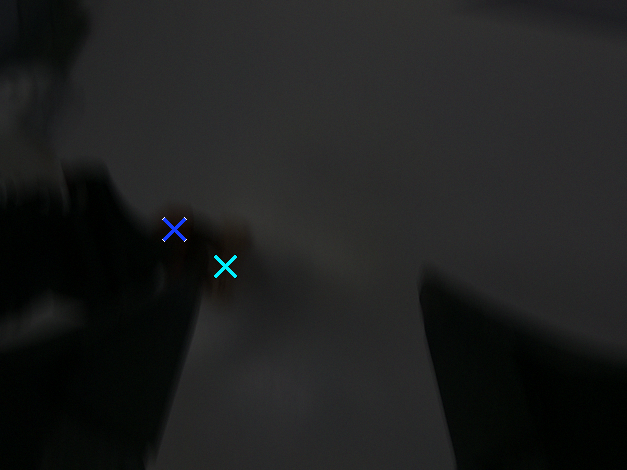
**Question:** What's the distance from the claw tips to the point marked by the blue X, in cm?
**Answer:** around 23.8 cm

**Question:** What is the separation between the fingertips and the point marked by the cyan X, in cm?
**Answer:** around 29.0 cm

